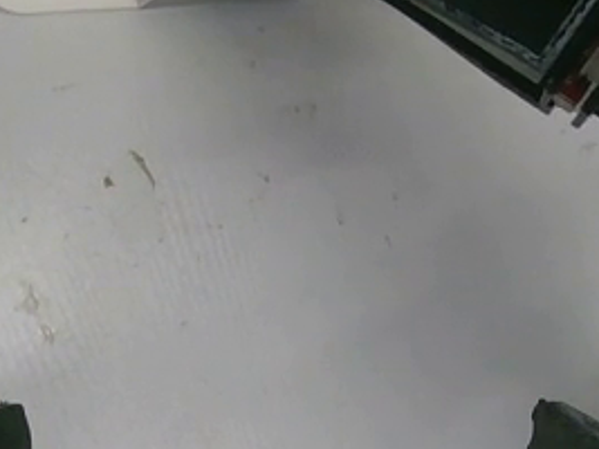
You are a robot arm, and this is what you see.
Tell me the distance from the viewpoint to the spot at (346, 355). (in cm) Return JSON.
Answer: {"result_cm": 38.3}
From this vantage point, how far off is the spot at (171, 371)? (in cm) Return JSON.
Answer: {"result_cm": 32.7}
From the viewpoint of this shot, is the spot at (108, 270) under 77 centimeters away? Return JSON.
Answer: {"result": true}
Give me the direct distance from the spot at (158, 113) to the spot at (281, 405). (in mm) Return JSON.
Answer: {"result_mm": 126}
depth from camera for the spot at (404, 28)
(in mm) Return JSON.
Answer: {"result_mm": 431}
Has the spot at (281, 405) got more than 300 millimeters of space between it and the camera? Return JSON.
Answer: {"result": true}
